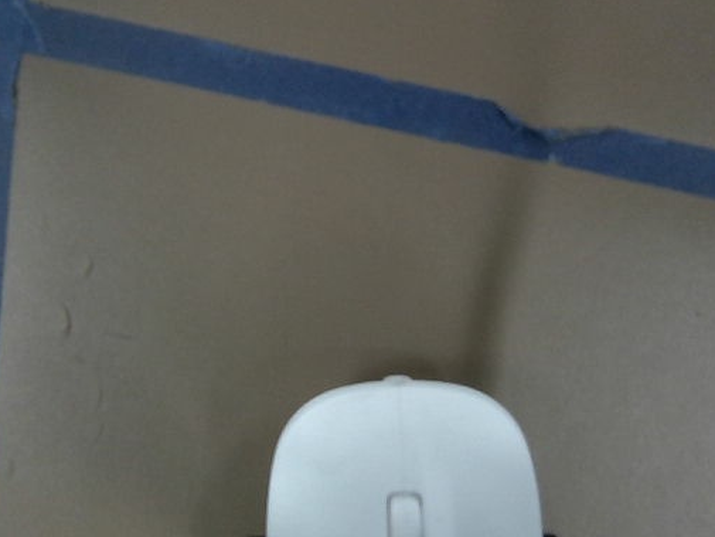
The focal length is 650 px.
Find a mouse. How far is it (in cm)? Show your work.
Location: (405, 530)
Edges: (266, 524), (540, 524)
Apparent size = 540 - 266 = 274 px
Real size ≈ 5.5 cm
Depth = focal length · real size / apparent size = 650 · 5.5 / 274 = 13.0 cm
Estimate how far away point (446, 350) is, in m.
0.148
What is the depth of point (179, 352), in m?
0.149
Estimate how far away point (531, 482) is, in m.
0.131
